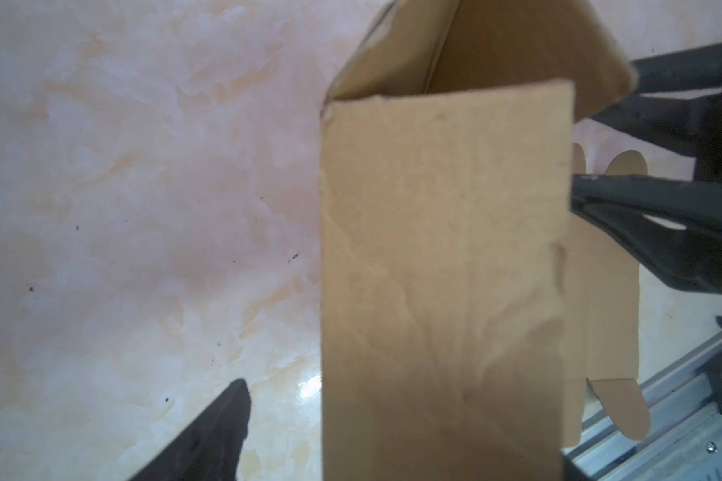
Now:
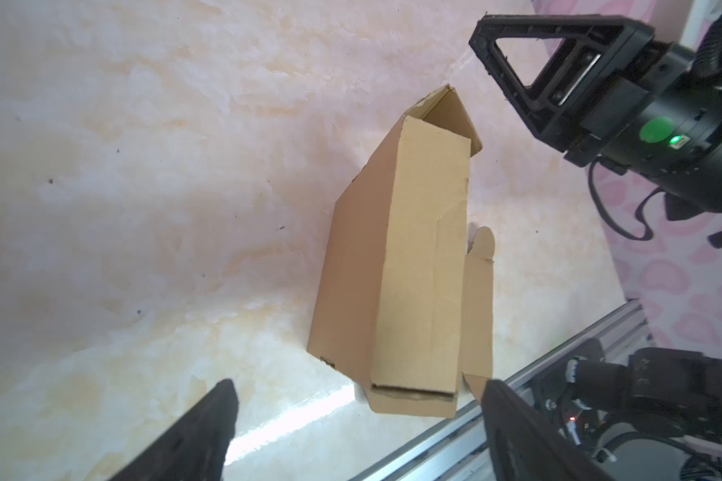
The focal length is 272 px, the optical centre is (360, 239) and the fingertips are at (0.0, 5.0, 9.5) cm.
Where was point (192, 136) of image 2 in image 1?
[148, 172]
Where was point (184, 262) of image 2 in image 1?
[193, 336]
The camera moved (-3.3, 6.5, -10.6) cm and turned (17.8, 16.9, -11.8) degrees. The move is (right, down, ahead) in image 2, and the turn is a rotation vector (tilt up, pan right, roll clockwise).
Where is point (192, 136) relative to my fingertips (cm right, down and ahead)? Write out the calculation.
Same point in image 1: (148, 172)
Lens distortion: small
Corrected for the turn = (148, 172) rotated by (-17.8, -16.9, 11.8) degrees = (15, 188)
Parallax in x = 15 - 192 = -177 px
Pixels from centre = 15 - 360 = -345 px
Depth = (focal length * move right - pixels from centre * move ahead) / parallax = (272 * (-3.3) - (-345) * (-10.6)) / (-177) = (-897.6 - 3657) / (-177) = -4554.6 / (-177) = 25.7 cm
Right of the camera ~ -15.8 cm
Down from the camera ~ -9.2 cm
Offset = (right, down, depth) - fingertips = (-15.8, -9.2, 25.7) - (0.0, 5.0, 9.5) = (-15.8, -14.2, 16.2) cm
Between the fingers? no
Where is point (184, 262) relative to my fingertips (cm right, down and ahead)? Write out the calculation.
Same point in image 1: (193, 336)
Lens distortion: small
Corrected for the turn = (193, 336) rotated by (-17.8, -16.9, 11.8) degrees = (-43, 432)
Parallax in x = -43 - 184 = -227 px
Pixels from centre = -43 - 360 = -403 px
Depth = (focal length * move right - pixels from centre * move ahead) / parallax = (272 * (-3.3) - (-403) * (-10.6)) / (-227) = (-897.6 - 4271.8) / (-227) = -5169.4 / (-227) = 22.8 cm
Right of the camera = (x - centre x) * depth / focal length = (184 - 360) * 22.8 / 272 = -14.8 cm
Down from the camera = (y - centre y) * depth / focal length = (262 - 239) * 22.8 / 272 = 1.9 cm
Offset = (right, down, depth) - fingertips = (-14.8, 1.9, 22.8) - (0.0, 5.0, 9.5) = (-14.8, -3.1, 13.3) cm
Between the fingers? no
